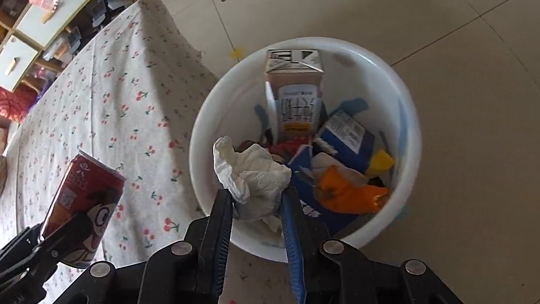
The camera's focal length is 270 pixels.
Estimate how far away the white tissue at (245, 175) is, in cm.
12.3
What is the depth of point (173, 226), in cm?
21.0
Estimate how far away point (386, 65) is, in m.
0.20
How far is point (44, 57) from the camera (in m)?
1.06
